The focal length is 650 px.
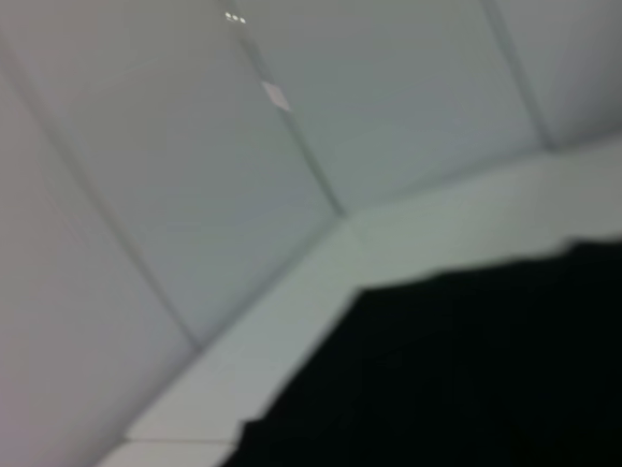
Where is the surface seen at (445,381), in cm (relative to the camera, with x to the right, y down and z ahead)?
(10.9, 12.1, 53.0)

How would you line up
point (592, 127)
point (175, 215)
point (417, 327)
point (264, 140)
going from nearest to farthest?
point (417, 327) → point (592, 127) → point (175, 215) → point (264, 140)

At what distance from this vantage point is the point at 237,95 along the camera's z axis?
1.144m

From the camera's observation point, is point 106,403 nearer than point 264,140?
Yes

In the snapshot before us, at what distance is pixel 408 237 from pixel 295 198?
402 mm

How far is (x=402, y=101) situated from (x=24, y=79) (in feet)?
1.841

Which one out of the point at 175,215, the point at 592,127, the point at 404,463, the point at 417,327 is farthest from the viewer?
the point at 175,215

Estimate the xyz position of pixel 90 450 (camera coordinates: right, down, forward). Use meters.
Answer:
(-0.298, 0.294, 0.885)

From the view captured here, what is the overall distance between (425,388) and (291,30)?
0.711 m

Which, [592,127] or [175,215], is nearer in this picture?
[592,127]

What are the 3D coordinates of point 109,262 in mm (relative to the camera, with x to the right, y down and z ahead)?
(-293, 42, 947)

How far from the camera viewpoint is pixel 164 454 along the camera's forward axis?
0.713m

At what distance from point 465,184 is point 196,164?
0.440 metres

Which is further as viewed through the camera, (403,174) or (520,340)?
(403,174)

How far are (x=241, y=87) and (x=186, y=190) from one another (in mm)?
227

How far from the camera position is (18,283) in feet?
2.825

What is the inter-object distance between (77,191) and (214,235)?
0.232 m

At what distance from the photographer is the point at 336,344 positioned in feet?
2.274

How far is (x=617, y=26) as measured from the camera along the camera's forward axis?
0.860m

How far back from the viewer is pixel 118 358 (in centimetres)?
93.6

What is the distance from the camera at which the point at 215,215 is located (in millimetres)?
1082

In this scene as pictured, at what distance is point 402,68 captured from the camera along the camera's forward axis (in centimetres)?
102.2

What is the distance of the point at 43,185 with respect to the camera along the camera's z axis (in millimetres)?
900
